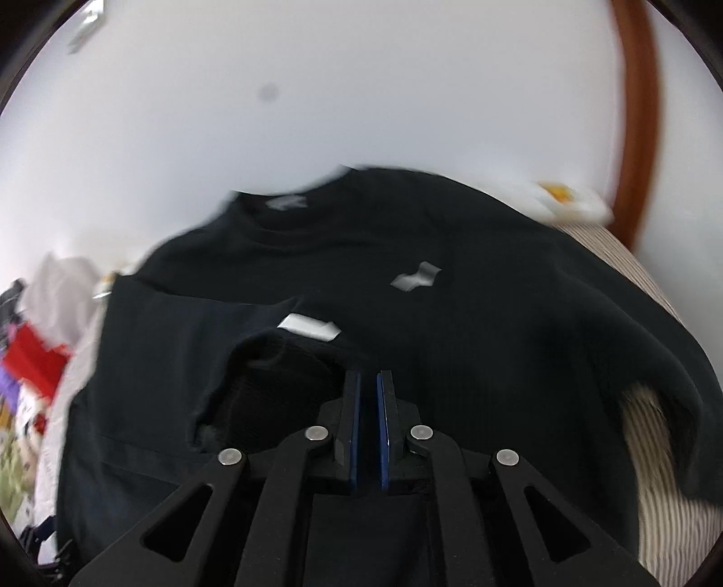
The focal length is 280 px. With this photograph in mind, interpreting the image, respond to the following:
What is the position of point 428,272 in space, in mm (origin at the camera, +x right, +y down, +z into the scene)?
(50, -36, 217)

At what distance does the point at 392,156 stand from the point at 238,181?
0.191m

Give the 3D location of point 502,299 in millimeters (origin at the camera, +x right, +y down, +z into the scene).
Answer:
(101, -14, 189)

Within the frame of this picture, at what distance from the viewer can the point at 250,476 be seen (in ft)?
0.213

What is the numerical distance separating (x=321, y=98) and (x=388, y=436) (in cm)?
32.0

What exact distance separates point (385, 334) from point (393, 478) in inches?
4.76

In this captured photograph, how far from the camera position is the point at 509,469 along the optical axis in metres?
0.060

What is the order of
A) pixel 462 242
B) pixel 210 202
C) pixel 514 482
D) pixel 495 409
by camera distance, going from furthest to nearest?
pixel 210 202, pixel 462 242, pixel 495 409, pixel 514 482

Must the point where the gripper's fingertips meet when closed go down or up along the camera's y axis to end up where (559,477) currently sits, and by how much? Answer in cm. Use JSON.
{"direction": "down", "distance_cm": 5.2}

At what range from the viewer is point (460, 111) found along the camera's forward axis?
0.811 feet

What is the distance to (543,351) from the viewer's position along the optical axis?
15.9 cm

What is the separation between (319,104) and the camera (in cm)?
23.9

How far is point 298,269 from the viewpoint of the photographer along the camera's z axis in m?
0.235

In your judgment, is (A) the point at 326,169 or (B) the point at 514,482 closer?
(B) the point at 514,482

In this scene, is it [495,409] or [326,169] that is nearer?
[495,409]

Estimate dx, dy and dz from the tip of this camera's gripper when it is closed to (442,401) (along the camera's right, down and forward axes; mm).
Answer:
(43, 10, 21)

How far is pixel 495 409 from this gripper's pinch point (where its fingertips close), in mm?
75

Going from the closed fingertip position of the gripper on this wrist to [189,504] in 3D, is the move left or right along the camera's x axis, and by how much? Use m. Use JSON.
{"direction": "left", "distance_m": 0.045}

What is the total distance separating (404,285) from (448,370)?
0.256 feet

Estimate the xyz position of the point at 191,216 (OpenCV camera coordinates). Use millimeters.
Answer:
(-243, -144, 322)

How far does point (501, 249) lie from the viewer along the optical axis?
0.216m

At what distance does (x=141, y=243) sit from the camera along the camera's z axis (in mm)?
337

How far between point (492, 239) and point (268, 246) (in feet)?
0.682

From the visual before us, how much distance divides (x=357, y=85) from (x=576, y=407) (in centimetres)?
34.8

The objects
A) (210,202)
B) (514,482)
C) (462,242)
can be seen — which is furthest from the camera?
(210,202)

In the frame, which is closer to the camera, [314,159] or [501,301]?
[501,301]

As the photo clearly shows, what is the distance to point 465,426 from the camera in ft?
0.456
